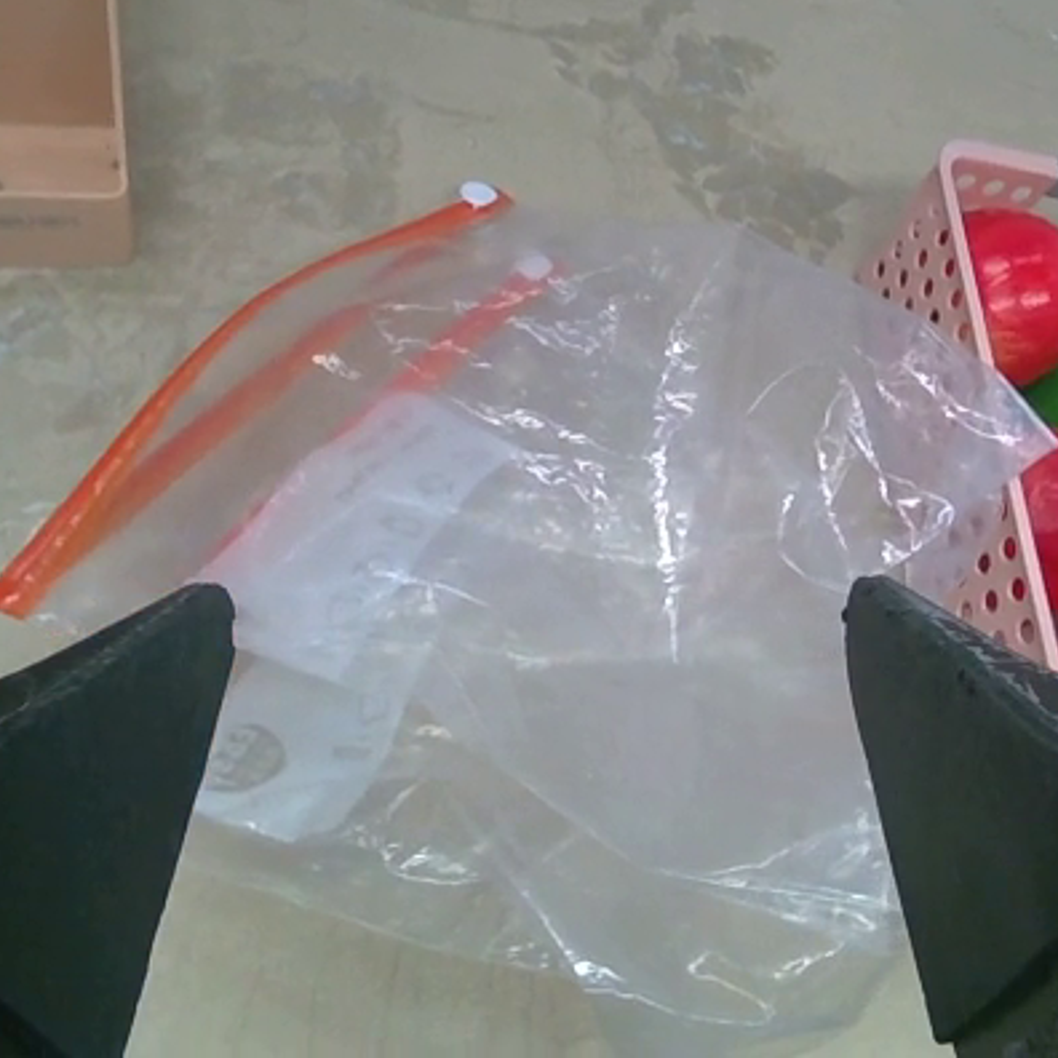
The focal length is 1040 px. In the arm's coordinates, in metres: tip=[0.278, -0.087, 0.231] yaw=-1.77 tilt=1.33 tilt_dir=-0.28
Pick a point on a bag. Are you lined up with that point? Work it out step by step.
Bag: at (541, 495)
Where the gripper would land, going straight down: (343, 805)
Error right in the picture ≈ 0.047 m
Error up in the picture ≈ 0.092 m
Picture right, in the arm's axes = (cos(yaw), sin(yaw)) = (cos(-1.77), sin(-1.77)) = (-0.198, -0.980)
Picture up, in the arm's axes = (-sin(yaw), cos(yaw)) = (0.980, -0.198)
Move = error right × picture right + error up × picture up = 0.047 × (-0.198, -0.980) + 0.092 × (0.980, -0.198) = (0.081, -0.064) m
New position = tip + move = (0.278, -0.087) + (0.081, -0.064) = (0.359, -0.151) m
Length of the move = √(0.081² + (-0.064)²) = 0.103 m
Lined up (within 0.02 m)? 0.103 ≥ 0.02, so no
